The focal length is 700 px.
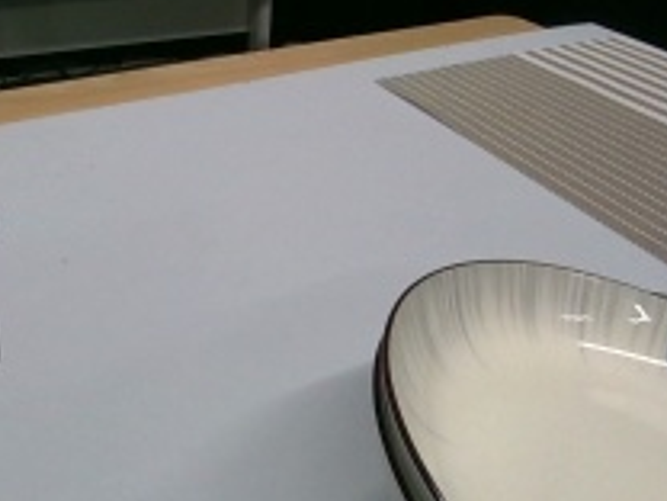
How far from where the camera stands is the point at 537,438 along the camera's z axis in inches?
9.88

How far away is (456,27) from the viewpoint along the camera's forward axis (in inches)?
27.63

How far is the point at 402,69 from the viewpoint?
0.558 m

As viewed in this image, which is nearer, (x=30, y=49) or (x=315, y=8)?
(x=30, y=49)

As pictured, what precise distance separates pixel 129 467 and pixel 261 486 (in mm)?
45

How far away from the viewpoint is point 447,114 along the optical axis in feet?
1.626

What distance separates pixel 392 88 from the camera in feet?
1.716

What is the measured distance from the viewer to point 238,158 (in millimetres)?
415

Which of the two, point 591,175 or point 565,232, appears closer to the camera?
point 565,232

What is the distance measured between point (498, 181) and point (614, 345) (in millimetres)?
159

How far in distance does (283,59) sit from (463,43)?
0.543 ft

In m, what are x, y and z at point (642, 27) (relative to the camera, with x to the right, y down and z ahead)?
(0.438, -0.319, 1.015)

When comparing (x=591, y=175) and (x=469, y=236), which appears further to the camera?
(x=591, y=175)

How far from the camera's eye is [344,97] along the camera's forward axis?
50.3 centimetres

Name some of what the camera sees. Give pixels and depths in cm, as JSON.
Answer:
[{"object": "top plate", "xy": [575, 441], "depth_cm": 25.4}]

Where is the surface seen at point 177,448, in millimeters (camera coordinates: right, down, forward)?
(-55, 69, 245)

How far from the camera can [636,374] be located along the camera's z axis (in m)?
0.283

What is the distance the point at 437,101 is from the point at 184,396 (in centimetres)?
32.5
